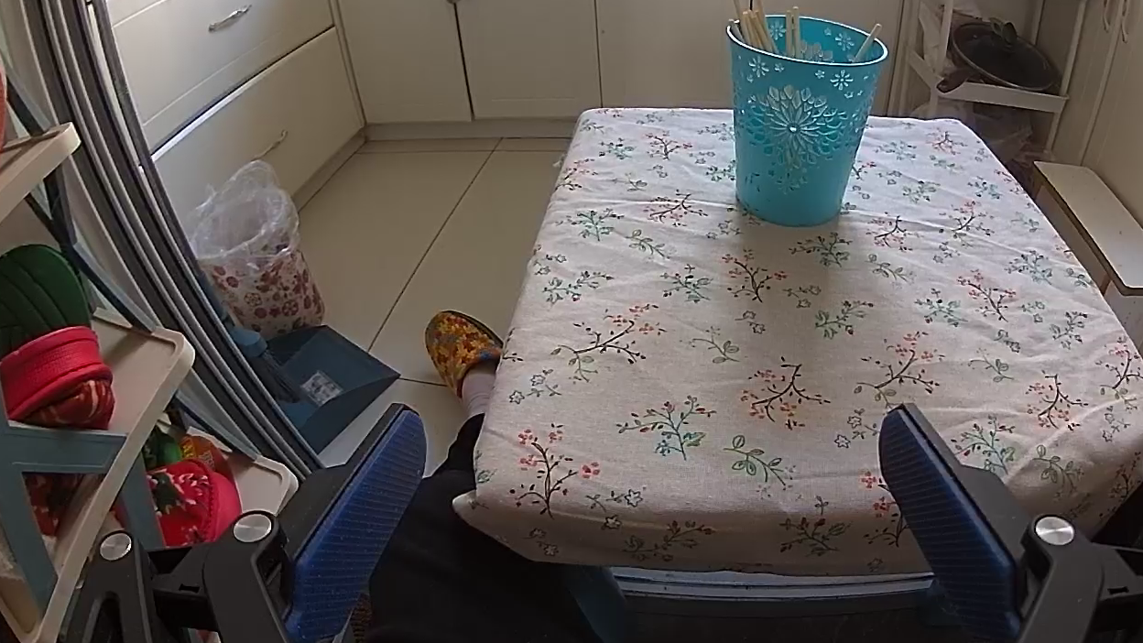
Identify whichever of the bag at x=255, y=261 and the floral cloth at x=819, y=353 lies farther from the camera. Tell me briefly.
The bag, it's more distant.
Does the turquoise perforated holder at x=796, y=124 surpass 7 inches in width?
no
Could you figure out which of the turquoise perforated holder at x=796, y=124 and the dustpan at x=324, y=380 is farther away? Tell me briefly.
The dustpan is deeper.
